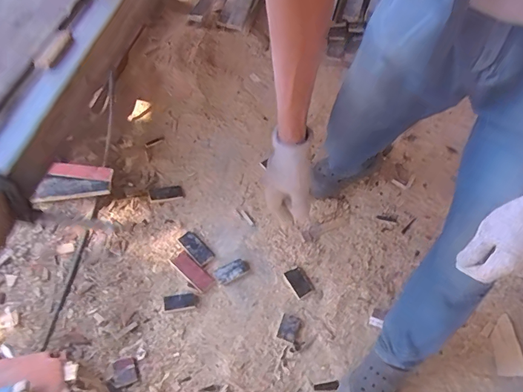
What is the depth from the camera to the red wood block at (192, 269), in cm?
116.0
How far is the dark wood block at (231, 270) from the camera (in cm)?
116.2
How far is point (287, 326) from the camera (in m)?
1.071
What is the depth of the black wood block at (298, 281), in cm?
114.2
